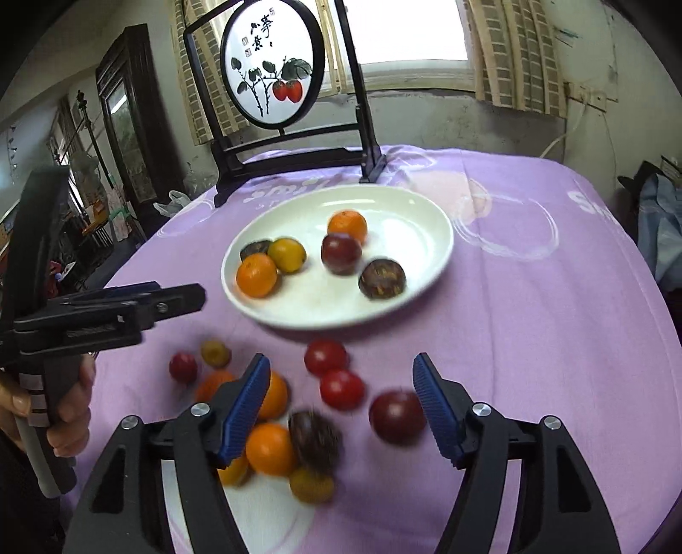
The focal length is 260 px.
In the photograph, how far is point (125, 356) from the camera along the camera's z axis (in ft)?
0.81

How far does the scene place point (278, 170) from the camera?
1.654 ft

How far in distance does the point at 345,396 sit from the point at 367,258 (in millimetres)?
158

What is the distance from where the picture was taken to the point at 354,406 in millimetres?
166

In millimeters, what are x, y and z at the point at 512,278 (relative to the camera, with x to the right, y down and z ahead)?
(169, -12, 221)

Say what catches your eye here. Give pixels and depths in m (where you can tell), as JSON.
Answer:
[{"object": "white plate", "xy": [426, 272]}, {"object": "loose fruit", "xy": [273, 448], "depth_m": 0.133}, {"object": "purple cloth", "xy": [533, 319], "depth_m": 0.186}, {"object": "dark red fruit", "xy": [396, 415], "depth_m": 0.136}]

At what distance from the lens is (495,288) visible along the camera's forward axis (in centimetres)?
21.9

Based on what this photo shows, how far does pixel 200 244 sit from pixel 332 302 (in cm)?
29.4

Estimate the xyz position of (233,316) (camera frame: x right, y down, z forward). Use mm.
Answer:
(-116, 28, 262)

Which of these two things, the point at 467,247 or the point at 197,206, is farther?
the point at 197,206

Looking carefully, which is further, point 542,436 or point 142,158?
point 142,158

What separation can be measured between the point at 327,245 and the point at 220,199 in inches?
16.34

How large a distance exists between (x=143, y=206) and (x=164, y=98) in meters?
0.76

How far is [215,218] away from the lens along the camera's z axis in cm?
45.2

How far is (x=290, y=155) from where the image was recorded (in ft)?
1.57

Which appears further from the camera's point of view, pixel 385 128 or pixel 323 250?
pixel 385 128

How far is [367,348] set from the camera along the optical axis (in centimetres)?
21.0

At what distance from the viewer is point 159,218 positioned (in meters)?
1.39
